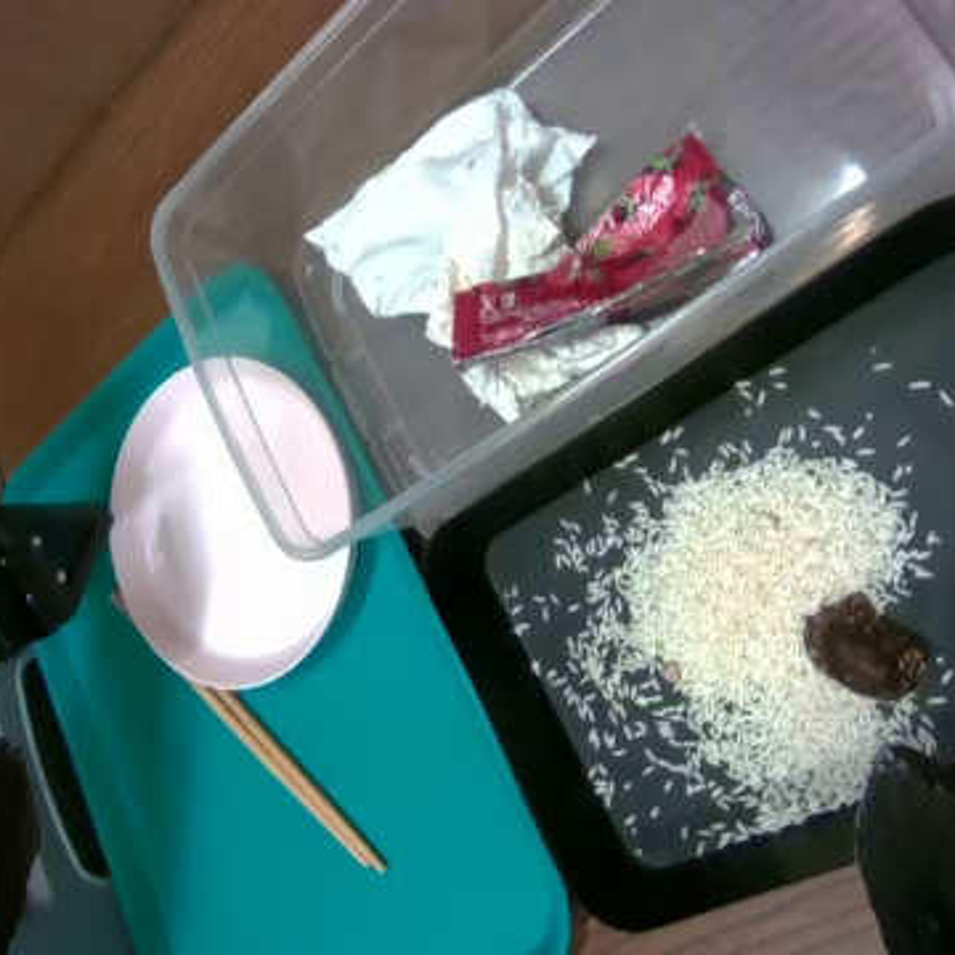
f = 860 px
L/R offset to the crinkled red wrapper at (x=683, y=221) from the tips? 96 millimeters to the right
What forward advance puts the fingertips level with the crinkled red wrapper? About 291 millimeters
What up/down adjustment of the end effector, in its own frame, centers it on the crinkled red wrapper? 19 millimeters up
